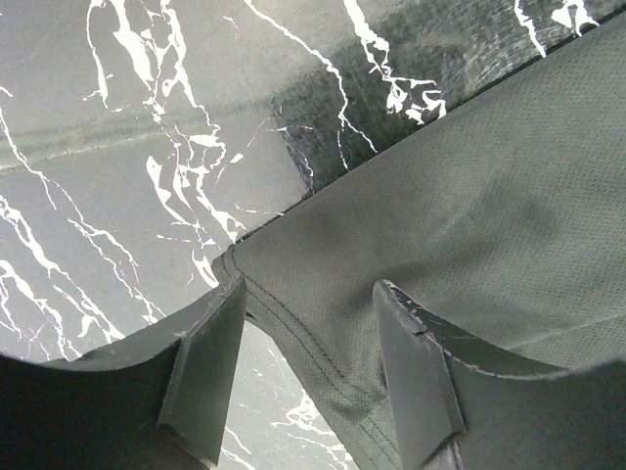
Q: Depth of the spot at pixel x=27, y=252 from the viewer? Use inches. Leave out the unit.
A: 8.9
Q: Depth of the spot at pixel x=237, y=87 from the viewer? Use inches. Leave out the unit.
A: 6.1
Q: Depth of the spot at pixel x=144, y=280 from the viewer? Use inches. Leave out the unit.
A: 8.3
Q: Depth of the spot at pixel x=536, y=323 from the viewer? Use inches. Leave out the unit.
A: 6.0
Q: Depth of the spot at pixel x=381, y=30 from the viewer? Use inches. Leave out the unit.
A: 5.3
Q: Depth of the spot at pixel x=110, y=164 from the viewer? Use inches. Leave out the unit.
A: 7.4
